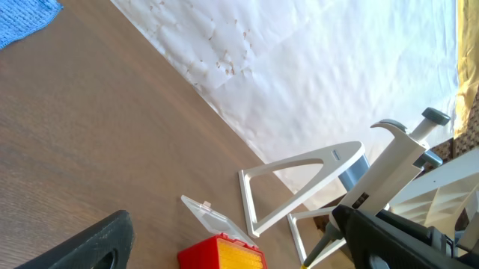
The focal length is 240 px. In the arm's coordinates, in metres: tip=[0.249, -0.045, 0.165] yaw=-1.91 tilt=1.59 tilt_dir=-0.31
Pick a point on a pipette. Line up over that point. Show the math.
Pipette: at (397, 160)
Where the gripper would land: below the picture
Error right in the picture ≈ 0.119 m
Error up in the picture ≈ 0.138 m
Picture right, in the arm's axes = (cos(yaw), sin(yaw)) = (cos(-1.91), sin(-1.91)) = (-0.333, -0.943)
Picture up, in the arm's axes = (-sin(yaw), cos(yaw)) = (0.943, -0.333)
Move = error right · picture right + error up · picture up = 0.119 · (-0.333, -0.943) + 0.138 · (0.943, -0.333) = (0.091, -0.158) m
New position = tip + move = (0.249, -0.045) + (0.091, -0.158) = (0.340, -0.203) m
Length of the move = √(0.091² + (-0.158)²) = 0.182 m
Lined up already (within 0.02 m)? 0.182 ≥ 0.02, so no
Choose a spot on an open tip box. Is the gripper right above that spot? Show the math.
Open tip box: at (222, 255)
Where the gripper would land: below the picture
Error right in the picture ≈ 0.126 m
Error up in the picture ≈ 0.119 m
Picture right, in the arm's axes = (cos(yaw), sin(yaw)) = (cos(-1.91), sin(-1.91)) = (-0.333, -0.943)
Picture up, in the arm's axes = (-sin(yaw), cos(yaw)) = (0.943, -0.333)
Move = error right · picture right + error up · picture up = 0.126 · (-0.333, -0.943) + 0.119 · (0.943, -0.333) = (0.070, -0.158) m
New position = tip + move = (0.249, -0.045) + (0.070, -0.158) = (0.319, -0.203) m
Length of the move = √(0.070² + (-0.158)²) = 0.173 m
Lined up (within 0.02 m)? 0.173 ≥ 0.02, so no
